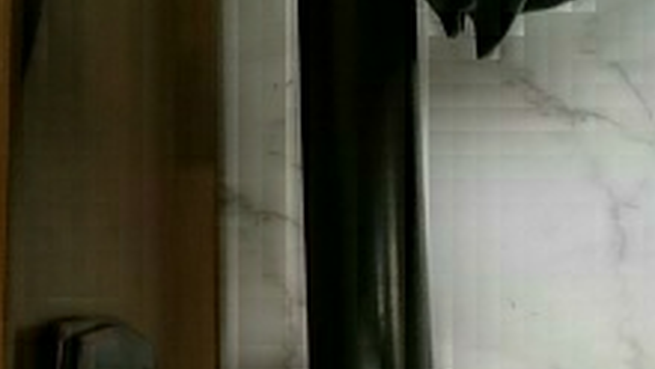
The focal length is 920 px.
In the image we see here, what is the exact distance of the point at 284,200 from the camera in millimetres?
267

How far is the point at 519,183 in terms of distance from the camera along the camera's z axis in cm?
27.6

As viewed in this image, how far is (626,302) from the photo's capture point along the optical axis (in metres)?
0.269

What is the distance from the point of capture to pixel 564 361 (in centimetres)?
26.8

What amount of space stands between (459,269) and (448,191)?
2.3cm

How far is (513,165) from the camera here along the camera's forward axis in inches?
10.89

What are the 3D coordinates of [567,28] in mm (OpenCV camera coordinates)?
(72, -47, 281)

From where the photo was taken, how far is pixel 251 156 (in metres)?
0.269

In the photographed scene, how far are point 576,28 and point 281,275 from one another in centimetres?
11.6

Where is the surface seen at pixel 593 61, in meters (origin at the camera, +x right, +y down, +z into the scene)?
(0.079, -0.037, 0.279)

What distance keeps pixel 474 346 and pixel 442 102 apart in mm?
73

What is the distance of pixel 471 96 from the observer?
0.280 m

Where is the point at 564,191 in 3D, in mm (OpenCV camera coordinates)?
(70, 2, 274)

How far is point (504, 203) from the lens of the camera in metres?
0.275

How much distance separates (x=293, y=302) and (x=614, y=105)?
0.112 m

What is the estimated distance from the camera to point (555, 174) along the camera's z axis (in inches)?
10.84
